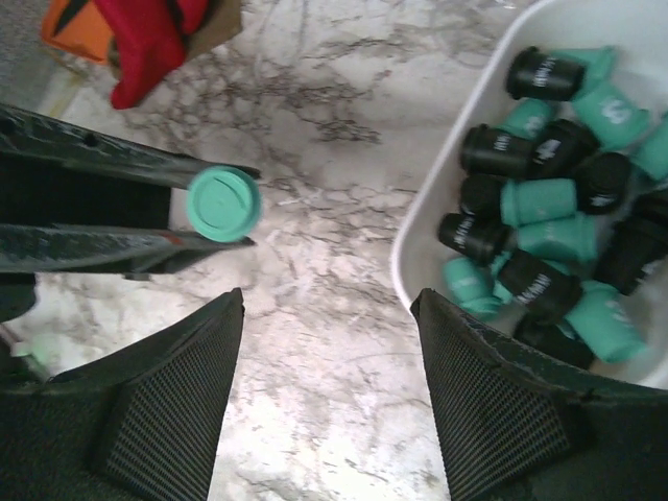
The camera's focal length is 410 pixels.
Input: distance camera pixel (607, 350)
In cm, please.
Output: 23.3
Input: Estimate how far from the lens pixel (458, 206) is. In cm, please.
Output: 31.4
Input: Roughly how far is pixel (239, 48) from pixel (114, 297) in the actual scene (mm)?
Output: 316
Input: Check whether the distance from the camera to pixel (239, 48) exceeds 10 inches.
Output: Yes.
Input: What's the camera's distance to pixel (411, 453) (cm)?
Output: 30.1
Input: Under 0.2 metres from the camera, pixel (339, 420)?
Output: No.
